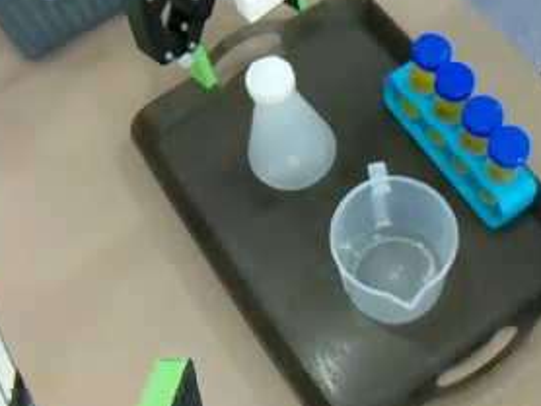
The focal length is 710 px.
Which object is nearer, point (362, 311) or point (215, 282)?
point (362, 311)

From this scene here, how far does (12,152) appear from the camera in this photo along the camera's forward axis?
74.9 centimetres

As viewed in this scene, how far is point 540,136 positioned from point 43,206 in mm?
508

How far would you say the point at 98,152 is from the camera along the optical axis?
730 mm

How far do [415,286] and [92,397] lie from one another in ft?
1.028

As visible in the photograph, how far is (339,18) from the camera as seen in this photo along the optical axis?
0.734m

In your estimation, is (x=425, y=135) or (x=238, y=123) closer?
(x=425, y=135)

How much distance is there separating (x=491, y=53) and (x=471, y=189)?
16.9 cm

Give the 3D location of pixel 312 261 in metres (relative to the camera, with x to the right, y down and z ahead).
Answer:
(0.037, 0.053, 0.639)

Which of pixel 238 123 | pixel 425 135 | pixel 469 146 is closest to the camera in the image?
pixel 469 146

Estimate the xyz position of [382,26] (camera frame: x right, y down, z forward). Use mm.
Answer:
(113, -182, 705)

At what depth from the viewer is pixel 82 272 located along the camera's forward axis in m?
0.680

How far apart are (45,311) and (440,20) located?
1.660 ft

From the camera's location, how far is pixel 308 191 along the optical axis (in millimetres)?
666

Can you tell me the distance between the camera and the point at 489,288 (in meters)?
0.601

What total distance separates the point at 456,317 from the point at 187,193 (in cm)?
28.0

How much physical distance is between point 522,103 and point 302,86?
22.4 centimetres

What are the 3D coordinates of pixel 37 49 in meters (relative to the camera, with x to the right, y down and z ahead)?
(-0.272, -0.172, 0.775)

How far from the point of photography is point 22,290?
68.4cm

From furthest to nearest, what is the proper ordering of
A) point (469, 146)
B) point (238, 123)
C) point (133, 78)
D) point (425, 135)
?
point (133, 78) → point (238, 123) → point (425, 135) → point (469, 146)

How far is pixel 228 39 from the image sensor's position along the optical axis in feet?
2.331

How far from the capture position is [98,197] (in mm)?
709

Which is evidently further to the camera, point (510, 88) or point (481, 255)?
point (510, 88)
